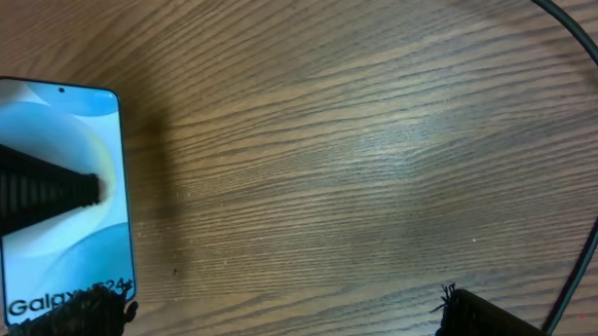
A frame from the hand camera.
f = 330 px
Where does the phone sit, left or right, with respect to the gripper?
left

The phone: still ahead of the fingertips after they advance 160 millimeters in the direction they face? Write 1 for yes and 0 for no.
0

